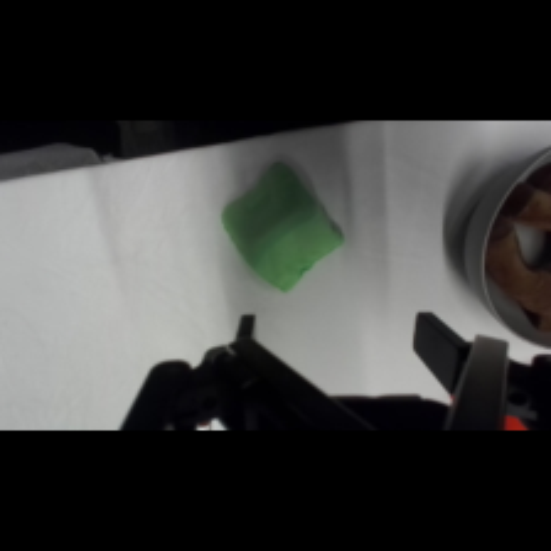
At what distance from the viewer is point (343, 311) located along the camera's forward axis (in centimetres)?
30.5

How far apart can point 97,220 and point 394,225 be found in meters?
0.284

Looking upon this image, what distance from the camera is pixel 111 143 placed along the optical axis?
107.9 cm

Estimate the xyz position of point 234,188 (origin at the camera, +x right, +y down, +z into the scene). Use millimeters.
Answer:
(-39, -85, 277)

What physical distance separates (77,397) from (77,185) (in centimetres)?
22.5

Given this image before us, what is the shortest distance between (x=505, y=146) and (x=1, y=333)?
1.728 ft

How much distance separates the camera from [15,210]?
28.0cm

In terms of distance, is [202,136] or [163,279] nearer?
[163,279]

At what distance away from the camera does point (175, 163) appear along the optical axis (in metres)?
0.271

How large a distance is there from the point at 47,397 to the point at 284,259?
11.85 inches

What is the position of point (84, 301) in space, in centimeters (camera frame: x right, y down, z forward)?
(-19.4, 2.2, 30.1)

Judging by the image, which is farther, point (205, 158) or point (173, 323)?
point (173, 323)

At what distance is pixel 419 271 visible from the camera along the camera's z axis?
0.297 meters

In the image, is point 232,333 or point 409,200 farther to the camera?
point 232,333

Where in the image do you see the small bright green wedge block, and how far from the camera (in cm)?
(281, 227), 25.6 cm

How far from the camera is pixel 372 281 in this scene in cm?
29.9

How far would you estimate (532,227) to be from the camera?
0.918ft

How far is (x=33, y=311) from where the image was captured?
11.93 inches
